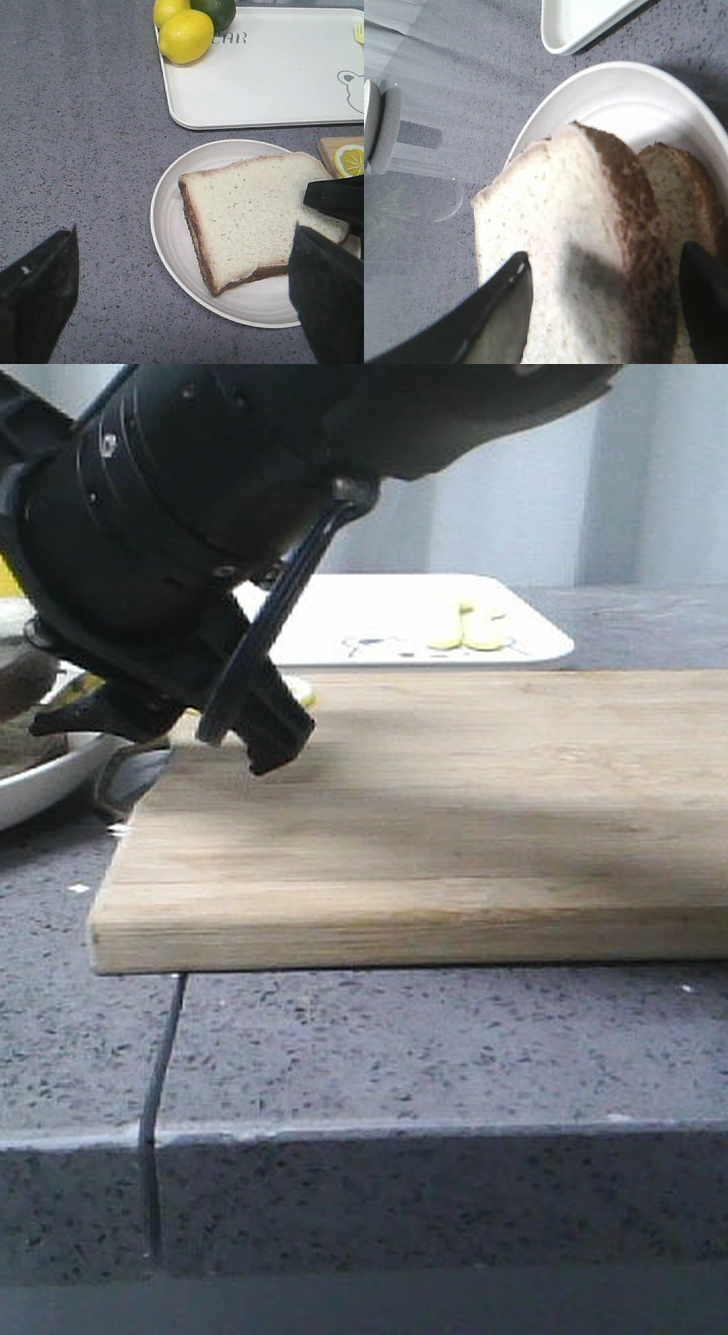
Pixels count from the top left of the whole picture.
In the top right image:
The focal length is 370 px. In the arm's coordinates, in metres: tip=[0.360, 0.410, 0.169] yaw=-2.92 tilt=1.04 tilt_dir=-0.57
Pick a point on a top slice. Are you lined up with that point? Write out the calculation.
Top slice: pixel (559, 228)
Where the gripper would land, going straight down: (610, 275)
Gap right in the picture ≈ -0.018 m
Gap up in the picture ≈ 0.017 m
Picture right, in the arm's axes = (cos(yaw), sin(yaw)) = (cos(-2.92), sin(-2.92)) = (-0.976, -0.220)
Picture up, in the arm's axes = (-sin(yaw), cos(yaw)) = (0.220, -0.976)
Move = gap right × picture right + gap up × picture up = -0.018 × (-0.976, -0.220) + 0.017 × (0.220, -0.976) = (0.021, -0.013) m
New position = tip + move = (0.360, 0.410) + (0.021, -0.013) = (0.381, 0.397) m
Distance to move = √(0.021² + (-0.013)²) = 0.025 m
Lined up (within 0.02 m)? 0.025 ≥ 0.02, so no
